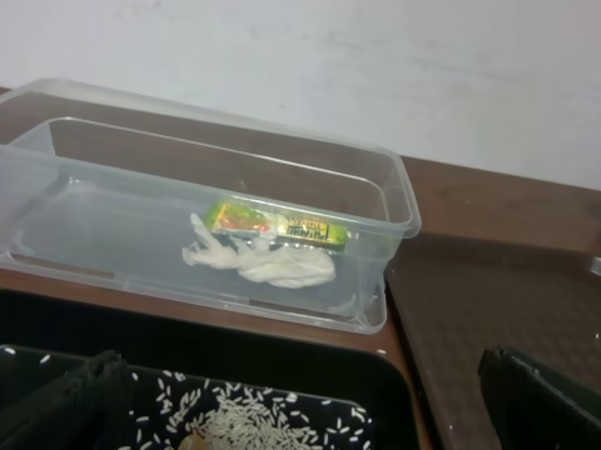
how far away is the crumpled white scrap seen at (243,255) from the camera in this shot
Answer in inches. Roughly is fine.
Close to 11 inches.
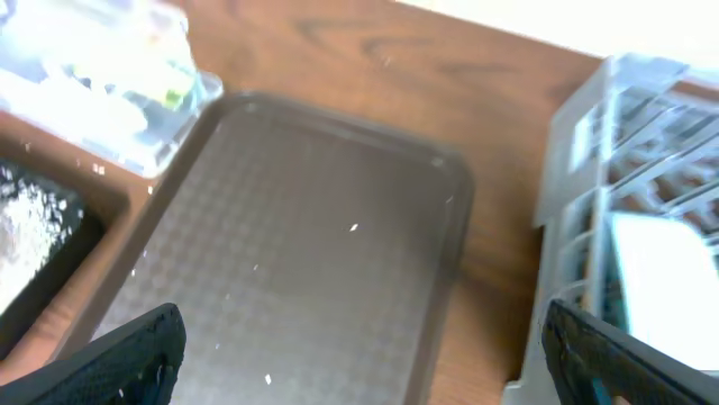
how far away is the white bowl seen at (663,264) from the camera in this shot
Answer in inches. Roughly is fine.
Close to 9 inches.
